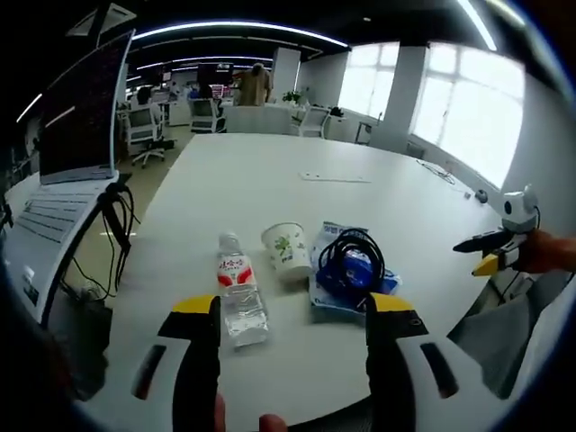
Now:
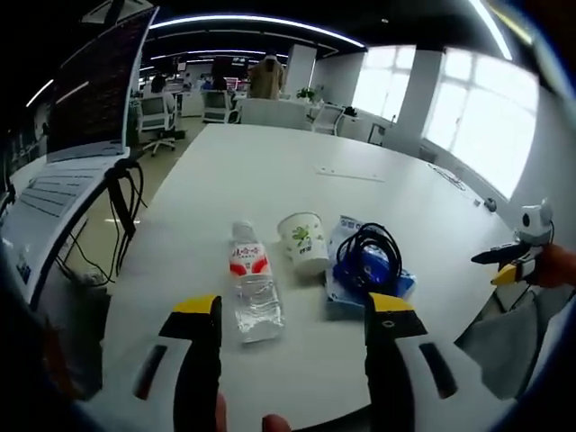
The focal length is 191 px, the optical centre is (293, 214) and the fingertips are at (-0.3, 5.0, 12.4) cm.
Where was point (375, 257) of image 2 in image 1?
[358, 261]
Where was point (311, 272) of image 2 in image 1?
[295, 279]
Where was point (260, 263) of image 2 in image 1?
[244, 273]
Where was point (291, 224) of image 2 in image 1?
[273, 234]
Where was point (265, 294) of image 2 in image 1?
[251, 302]
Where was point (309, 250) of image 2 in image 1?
[290, 259]
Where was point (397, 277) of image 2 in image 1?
[380, 279]
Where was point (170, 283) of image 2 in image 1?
[164, 294]
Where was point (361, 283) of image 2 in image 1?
[343, 287]
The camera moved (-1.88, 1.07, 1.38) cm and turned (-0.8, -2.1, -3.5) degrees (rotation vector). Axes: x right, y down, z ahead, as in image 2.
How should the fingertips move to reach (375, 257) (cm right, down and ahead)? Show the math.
Match in image 1: (358, 261)
Lens distortion: too large to triangulate
Depth by eye ≈ 27.6 cm
Right of the camera ≈ 13.0 cm
Down from the camera ≈ 6.9 cm
Offset = (right, down, depth) - fingertips = (13.0, 6.9, 27.6) - (-0.3, 5.0, 12.4) = (13.3, 1.9, 15.2) cm
Between the fingers? no
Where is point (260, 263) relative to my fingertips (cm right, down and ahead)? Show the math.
Match in image 1: (244, 273)
Lens distortion: too large to triangulate
Depth by eye ≈ 21.2 cm
Right of the camera ≈ -3.9 cm
Down from the camera ≈ 5.6 cm
Offset = (right, down, depth) - fingertips = (-3.9, 5.6, 21.2) - (-0.3, 5.0, 12.4) = (-3.6, 0.6, 8.8) cm
Between the fingers? no
